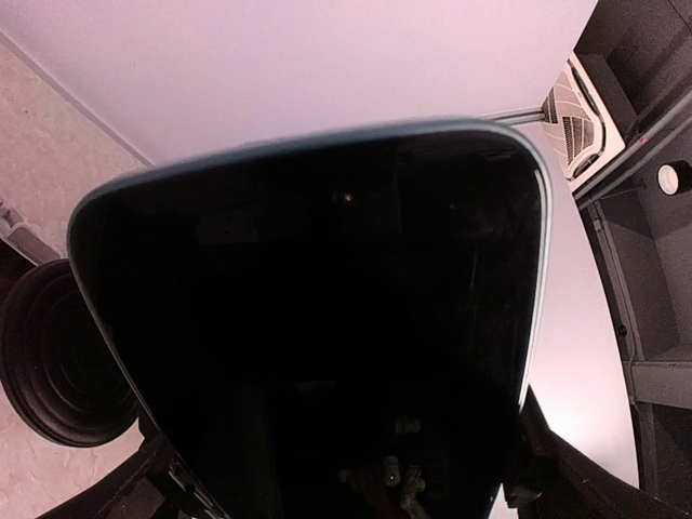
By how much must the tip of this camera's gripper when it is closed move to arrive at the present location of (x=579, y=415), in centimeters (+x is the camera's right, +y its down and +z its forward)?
(53.0, 30.6, 62.1)

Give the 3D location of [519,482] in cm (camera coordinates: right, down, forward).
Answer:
(4.6, 6.0, 8.3)

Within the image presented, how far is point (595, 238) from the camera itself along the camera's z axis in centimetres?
271.0

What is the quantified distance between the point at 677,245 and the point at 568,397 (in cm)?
256.5

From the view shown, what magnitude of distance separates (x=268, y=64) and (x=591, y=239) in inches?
121.53

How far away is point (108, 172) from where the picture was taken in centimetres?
53.9

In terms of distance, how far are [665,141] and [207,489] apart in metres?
2.41

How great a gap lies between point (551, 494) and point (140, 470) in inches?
3.84

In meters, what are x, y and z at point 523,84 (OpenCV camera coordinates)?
(0.409, -0.406, 0.757)

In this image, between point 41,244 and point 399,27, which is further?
point 399,27

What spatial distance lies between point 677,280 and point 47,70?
11.927ft

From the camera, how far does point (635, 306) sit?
2.38 m

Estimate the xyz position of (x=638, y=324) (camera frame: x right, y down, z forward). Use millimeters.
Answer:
(2268, 504, 2347)

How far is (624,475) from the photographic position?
659 millimetres

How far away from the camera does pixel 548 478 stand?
0.236ft

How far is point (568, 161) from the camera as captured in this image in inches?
92.21

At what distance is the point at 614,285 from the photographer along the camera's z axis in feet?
8.47

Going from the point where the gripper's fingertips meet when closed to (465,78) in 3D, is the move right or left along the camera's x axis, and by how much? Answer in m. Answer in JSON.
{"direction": "right", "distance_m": 0.244}

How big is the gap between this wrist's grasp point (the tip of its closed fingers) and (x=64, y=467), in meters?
0.41

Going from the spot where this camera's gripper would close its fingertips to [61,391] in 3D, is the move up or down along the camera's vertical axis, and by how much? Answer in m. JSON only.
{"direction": "down", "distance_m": 0.019}

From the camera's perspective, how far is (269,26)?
483 millimetres

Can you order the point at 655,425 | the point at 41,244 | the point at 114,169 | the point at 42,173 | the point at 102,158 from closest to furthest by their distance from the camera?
the point at 41,244 → the point at 42,173 → the point at 102,158 → the point at 114,169 → the point at 655,425

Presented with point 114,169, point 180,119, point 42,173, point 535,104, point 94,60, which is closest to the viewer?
point 42,173

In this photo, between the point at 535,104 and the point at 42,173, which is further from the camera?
the point at 535,104

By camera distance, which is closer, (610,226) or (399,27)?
(399,27)

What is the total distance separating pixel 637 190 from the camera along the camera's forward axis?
2.50 m

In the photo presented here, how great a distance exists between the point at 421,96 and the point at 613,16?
2445mm
